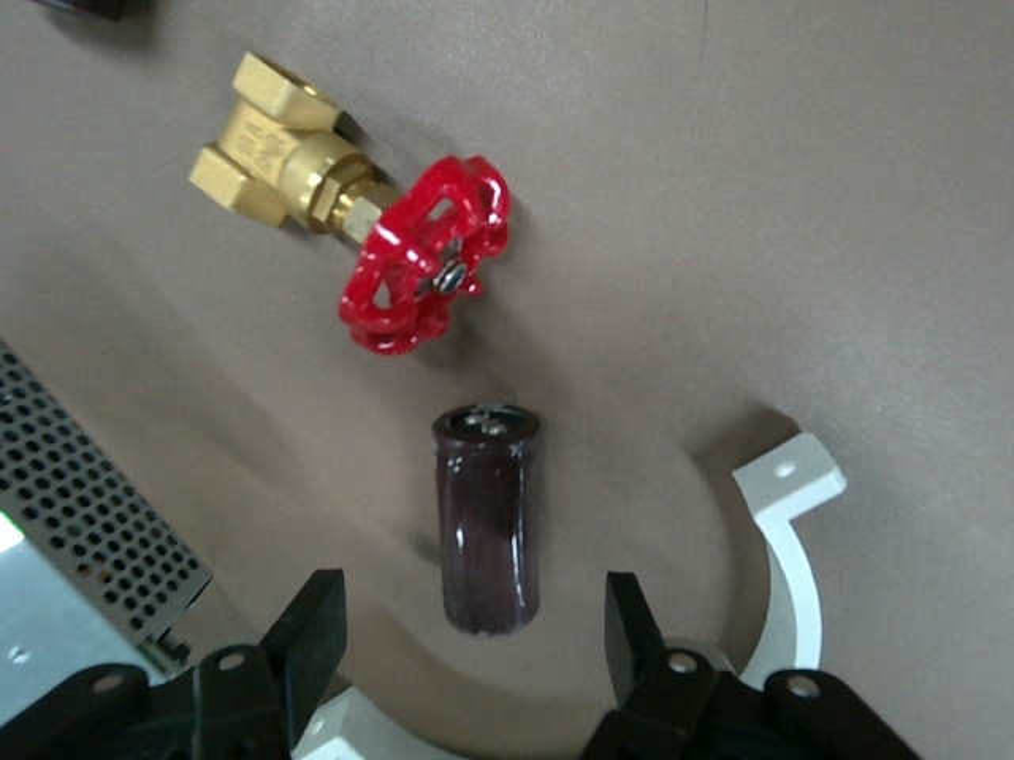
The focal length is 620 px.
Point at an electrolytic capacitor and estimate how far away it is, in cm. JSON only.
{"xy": [487, 442], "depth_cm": 16.0}
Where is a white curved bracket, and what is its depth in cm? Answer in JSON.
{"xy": [797, 475], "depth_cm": 16.5}
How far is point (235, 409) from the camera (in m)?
0.187
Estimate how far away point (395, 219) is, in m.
0.121
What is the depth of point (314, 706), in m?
0.135
